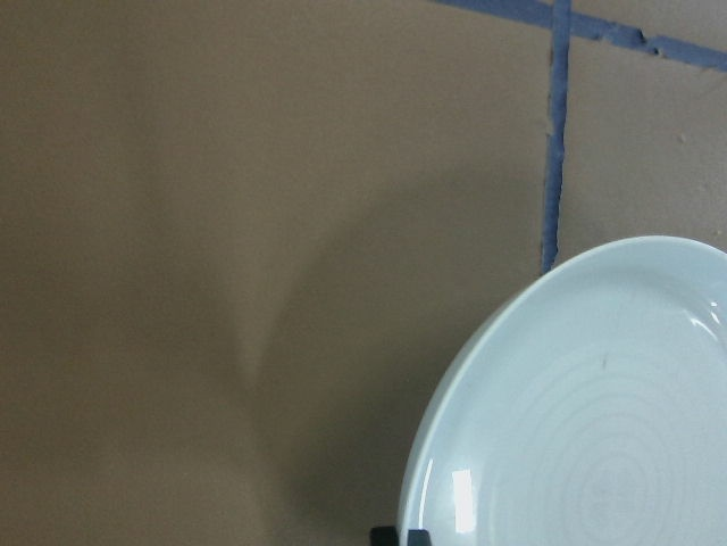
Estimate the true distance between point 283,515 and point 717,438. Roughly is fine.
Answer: roughly 18 centimetres
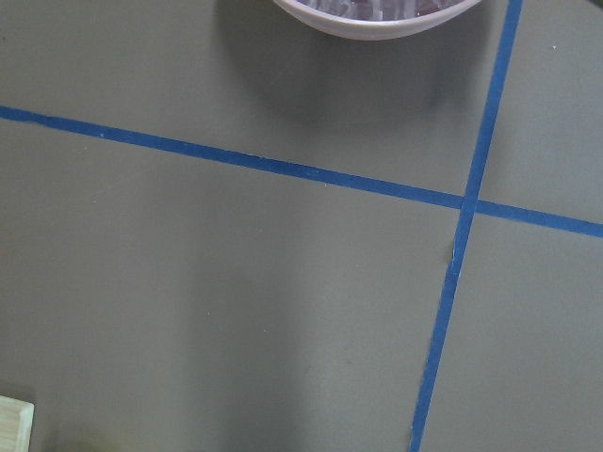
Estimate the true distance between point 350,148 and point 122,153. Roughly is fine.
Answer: roughly 18 centimetres
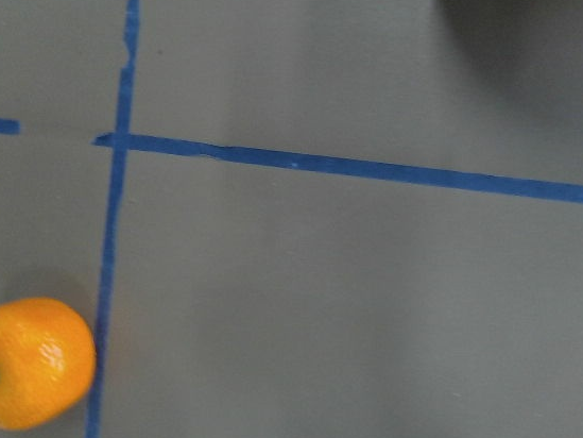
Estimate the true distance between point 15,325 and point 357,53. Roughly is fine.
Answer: roughly 25 centimetres
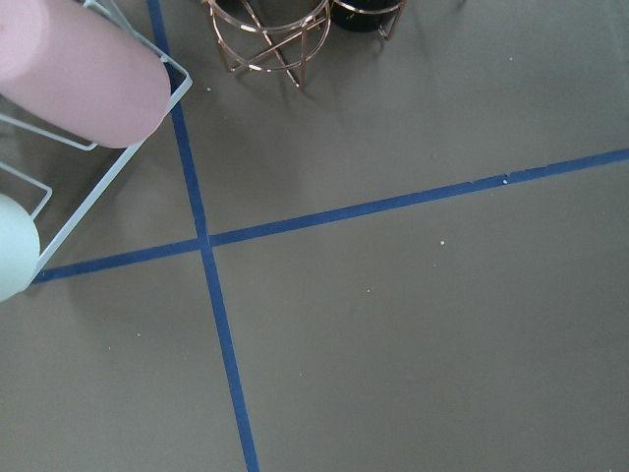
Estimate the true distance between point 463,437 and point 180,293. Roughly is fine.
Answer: roughly 26 centimetres
